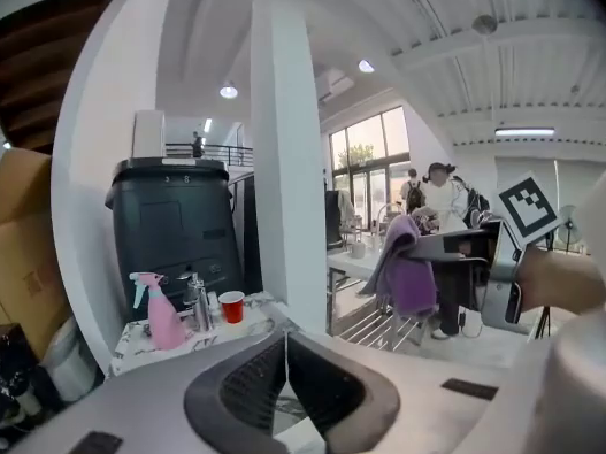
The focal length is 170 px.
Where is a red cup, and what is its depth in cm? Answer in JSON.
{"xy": [230, 305], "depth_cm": 44.3}
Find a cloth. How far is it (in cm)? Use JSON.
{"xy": [414, 270], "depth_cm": 18.2}
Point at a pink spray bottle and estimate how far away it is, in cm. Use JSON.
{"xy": [162, 317], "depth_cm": 33.4}
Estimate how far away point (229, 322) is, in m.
0.464
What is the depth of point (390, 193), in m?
4.599
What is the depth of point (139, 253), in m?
0.552
